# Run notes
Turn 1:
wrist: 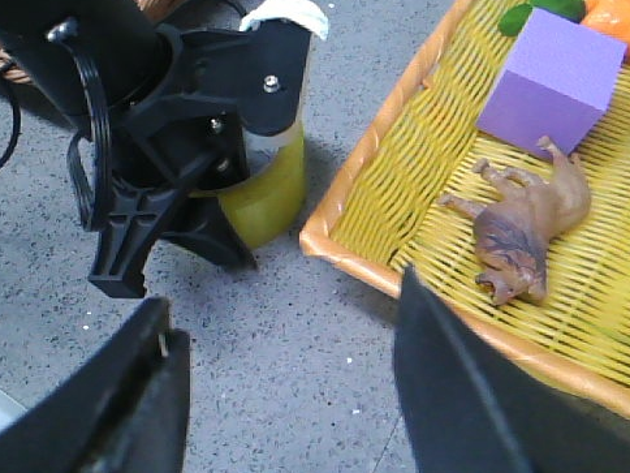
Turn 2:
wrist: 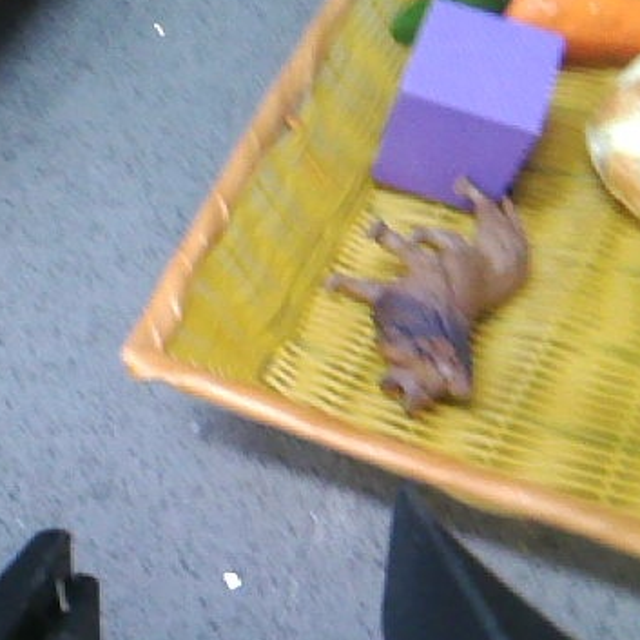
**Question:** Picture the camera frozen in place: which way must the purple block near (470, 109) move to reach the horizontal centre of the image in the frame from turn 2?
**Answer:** left

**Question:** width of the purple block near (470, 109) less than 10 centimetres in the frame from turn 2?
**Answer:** Yes.

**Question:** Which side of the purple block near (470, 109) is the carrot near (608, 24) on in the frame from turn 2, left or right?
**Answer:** right

